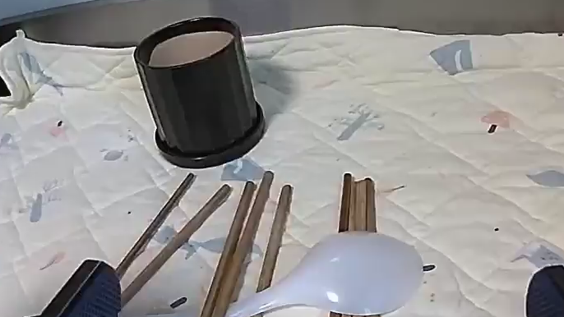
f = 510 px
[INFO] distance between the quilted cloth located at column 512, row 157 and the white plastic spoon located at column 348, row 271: 0.188 metres.
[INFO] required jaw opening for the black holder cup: 0.097 metres.
